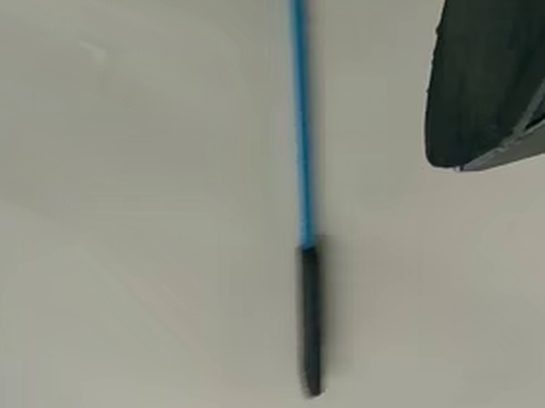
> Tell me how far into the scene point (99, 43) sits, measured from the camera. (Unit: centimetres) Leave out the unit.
13.5
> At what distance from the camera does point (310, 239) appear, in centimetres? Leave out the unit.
16.9
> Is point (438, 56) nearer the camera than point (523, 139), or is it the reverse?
point (523, 139)
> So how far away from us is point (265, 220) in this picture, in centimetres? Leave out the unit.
16.6
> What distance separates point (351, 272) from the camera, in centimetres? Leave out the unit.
17.5
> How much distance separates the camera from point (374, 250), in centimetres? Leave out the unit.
17.2
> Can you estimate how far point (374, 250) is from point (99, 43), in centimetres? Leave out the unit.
7.7
